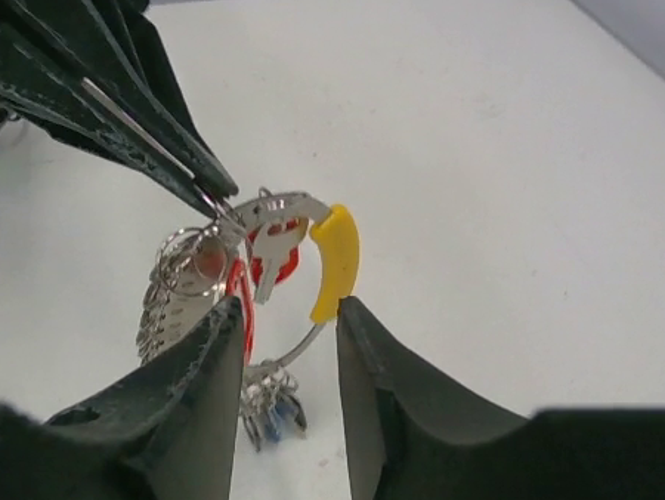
how far r the fingers from the keys at [269, 219]
52 mm.
